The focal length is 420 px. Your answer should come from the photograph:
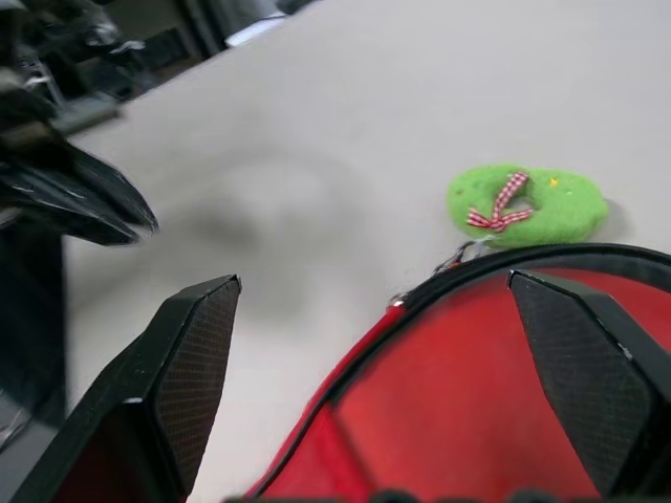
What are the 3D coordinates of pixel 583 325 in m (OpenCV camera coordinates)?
(0.045, 0.013, 0.073)

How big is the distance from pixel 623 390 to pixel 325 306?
168 millimetres

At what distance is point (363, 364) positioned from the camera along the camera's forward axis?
0.581 feet

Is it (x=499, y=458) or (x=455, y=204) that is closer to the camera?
(x=499, y=458)

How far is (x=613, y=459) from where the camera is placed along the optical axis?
2.59 inches

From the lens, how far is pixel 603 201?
20.2 centimetres

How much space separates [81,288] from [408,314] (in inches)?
9.79

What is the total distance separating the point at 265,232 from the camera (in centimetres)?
28.0

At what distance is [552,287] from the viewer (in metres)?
0.086

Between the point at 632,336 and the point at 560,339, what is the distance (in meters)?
0.016

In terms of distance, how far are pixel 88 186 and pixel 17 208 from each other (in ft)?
0.099

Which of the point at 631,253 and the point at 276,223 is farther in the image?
the point at 276,223

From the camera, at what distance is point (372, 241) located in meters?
0.246

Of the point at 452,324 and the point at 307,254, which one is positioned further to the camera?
the point at 307,254

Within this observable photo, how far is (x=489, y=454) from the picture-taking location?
0.137 m

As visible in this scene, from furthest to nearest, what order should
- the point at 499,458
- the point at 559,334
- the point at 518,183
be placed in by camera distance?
1. the point at 518,183
2. the point at 499,458
3. the point at 559,334

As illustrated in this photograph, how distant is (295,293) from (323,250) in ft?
0.111

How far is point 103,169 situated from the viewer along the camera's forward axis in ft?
0.643

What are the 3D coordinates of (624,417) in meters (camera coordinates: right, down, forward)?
(0.045, 0.026, 0.063)

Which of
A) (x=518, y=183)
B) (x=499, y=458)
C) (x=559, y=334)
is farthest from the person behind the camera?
(x=518, y=183)

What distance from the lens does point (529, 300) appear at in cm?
9.5

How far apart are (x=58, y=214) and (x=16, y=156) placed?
3.7cm

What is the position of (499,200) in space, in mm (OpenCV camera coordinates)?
(89, -28, 220)
